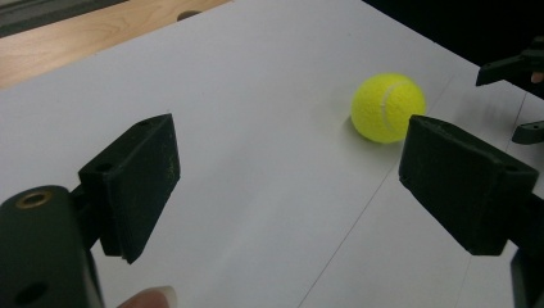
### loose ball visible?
Yep.

